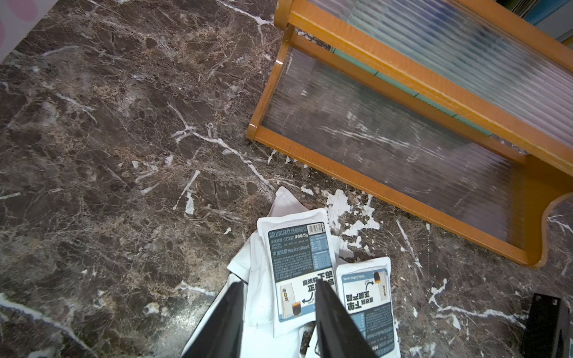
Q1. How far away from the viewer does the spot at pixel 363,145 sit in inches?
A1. 13.0 in

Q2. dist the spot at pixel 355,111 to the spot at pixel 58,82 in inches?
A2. 16.6 in

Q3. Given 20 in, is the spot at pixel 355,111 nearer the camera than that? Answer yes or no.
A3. yes

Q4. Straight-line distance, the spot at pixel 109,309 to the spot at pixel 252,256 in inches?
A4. 6.4 in

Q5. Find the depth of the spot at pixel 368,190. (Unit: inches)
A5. 11.5 in

